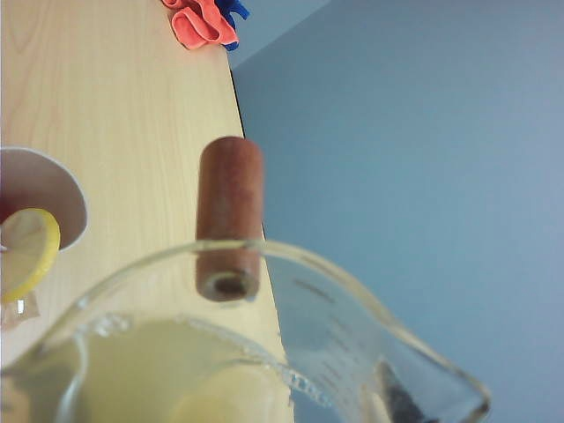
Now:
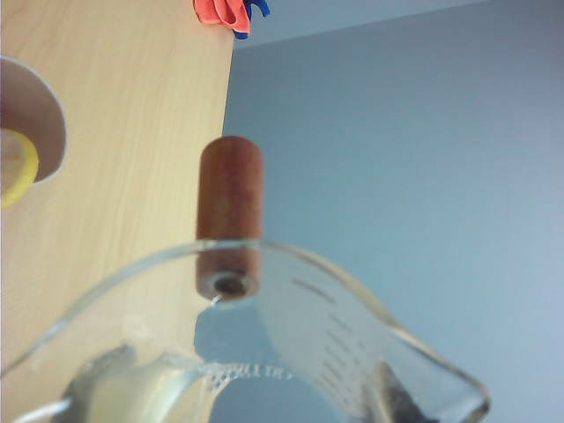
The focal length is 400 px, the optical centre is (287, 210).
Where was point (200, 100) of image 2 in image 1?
[213, 120]
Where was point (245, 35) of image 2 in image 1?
[235, 44]
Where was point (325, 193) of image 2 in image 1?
[374, 163]
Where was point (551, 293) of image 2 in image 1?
out of view
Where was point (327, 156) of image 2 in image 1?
[363, 127]
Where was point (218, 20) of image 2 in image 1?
[203, 41]
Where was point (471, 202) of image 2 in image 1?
[531, 115]
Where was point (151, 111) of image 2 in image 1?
[169, 148]
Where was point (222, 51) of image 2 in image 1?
[219, 68]
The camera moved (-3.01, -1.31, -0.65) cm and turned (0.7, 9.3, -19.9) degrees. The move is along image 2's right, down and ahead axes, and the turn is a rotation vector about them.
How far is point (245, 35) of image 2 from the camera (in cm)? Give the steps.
In image 1: (235, 44)
Lens distortion: small
Corrected for the turn = (235, 44) rotated by (-0.7, -9.3, 19.9) degrees = (230, 27)
Disparity in x = 230 − 245 = -15 px
Pixels from centre = 230 − 287 = -57 px
Depth = (focal length × move right − pixels from centre × move ahead) ÷ disparity = (400 × (-3.01) − (-57) × (-0.65)) ÷ (-15) = (-1204 − 37.05) ÷ (-15) = -1241.05 ÷ (-15) = 82.7 cm
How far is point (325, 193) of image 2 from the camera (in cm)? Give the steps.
In image 1: (374, 163)
Lens distortion: small
Corrected for the turn = (374, 163) rotated by (-0.7, -9.3, 19.9) degrees = (319, 190)
Disparity in x = 319 − 325 = -6 px, too small to triangulate
Depth by eye ≈ 185.5 cm
